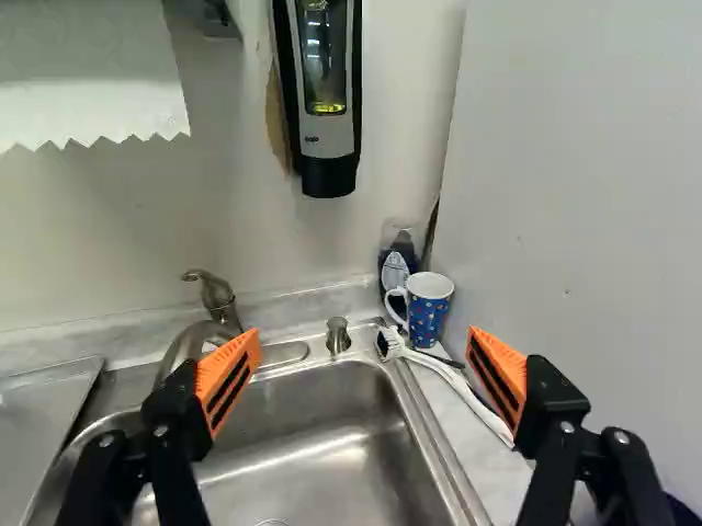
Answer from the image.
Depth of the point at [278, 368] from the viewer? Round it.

50 centimetres.

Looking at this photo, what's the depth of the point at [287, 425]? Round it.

54 centimetres.

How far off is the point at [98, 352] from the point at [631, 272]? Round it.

81 centimetres.

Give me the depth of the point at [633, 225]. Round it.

21 centimetres.

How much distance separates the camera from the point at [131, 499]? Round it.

10 centimetres.

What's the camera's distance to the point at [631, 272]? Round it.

22 centimetres.

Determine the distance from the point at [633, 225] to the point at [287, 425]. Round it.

62 centimetres.

